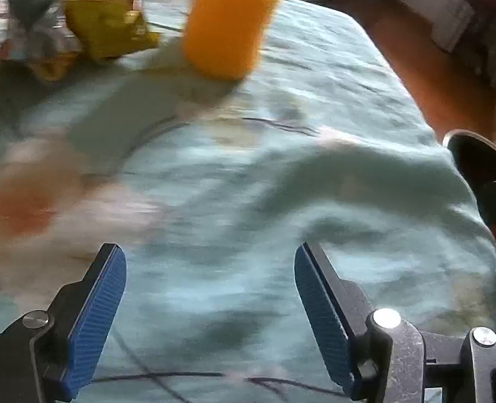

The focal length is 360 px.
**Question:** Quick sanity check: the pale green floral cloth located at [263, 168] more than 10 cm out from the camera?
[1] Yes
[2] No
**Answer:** 1

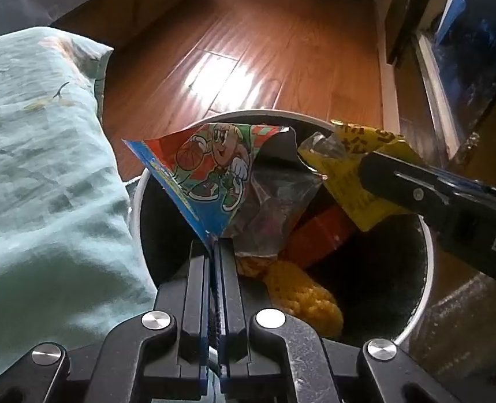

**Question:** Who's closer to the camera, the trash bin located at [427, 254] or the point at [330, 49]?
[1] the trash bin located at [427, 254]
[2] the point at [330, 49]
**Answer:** 1

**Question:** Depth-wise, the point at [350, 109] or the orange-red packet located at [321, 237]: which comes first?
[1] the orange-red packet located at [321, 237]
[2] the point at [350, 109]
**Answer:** 1

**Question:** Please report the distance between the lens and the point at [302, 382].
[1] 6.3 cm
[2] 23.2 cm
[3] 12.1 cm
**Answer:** 1

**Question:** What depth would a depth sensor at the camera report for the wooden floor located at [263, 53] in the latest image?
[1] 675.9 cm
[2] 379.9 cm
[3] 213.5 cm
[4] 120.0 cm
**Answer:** 4

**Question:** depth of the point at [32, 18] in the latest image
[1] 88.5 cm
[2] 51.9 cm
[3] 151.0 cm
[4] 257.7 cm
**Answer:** 2

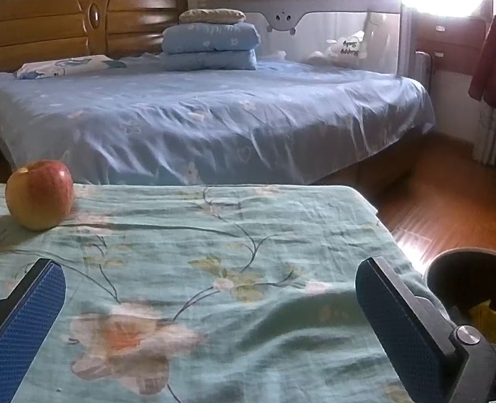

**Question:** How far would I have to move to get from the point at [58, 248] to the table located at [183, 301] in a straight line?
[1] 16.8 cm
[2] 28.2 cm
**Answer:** 1

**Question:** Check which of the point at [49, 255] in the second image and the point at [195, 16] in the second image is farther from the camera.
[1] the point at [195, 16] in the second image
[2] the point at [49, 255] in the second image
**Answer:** 1

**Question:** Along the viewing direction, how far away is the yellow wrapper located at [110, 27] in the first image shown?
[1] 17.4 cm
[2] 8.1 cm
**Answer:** 1

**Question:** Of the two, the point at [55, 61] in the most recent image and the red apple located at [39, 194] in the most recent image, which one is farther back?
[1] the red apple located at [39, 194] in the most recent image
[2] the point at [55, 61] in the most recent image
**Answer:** 2

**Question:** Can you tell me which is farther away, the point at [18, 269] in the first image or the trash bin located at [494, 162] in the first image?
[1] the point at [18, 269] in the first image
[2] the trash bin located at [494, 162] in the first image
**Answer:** 2

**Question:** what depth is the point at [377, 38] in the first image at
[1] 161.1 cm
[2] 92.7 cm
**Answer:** 1

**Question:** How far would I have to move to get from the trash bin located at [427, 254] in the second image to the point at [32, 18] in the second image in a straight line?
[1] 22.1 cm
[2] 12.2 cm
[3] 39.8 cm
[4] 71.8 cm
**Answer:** 4

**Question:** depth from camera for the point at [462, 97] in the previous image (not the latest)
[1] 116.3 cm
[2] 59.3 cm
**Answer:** 2

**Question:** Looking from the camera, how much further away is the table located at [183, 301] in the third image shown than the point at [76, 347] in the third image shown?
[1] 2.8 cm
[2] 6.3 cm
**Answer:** 2

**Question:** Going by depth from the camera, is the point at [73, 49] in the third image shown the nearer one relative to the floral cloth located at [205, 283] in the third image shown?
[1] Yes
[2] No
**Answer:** 2

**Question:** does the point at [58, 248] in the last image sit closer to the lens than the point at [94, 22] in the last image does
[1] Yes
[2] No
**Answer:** 1

